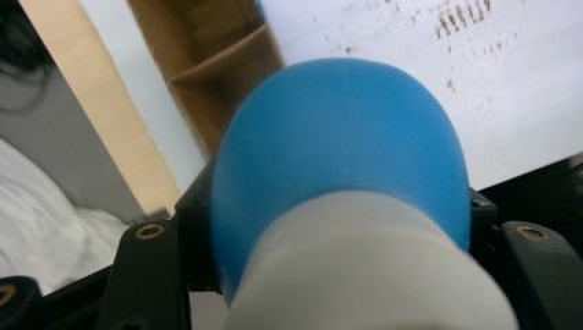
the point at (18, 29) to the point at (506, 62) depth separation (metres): 0.625
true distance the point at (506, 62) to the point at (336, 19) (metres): 0.232
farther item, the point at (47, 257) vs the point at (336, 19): point at (47, 257)
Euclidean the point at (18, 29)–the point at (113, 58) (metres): 0.963
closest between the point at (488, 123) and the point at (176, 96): point at (176, 96)
